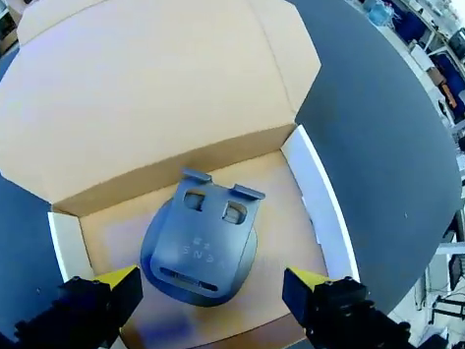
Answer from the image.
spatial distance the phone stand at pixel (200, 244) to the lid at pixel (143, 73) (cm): 11.3
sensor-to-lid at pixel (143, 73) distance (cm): 10.4
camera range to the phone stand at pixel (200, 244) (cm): 13.0
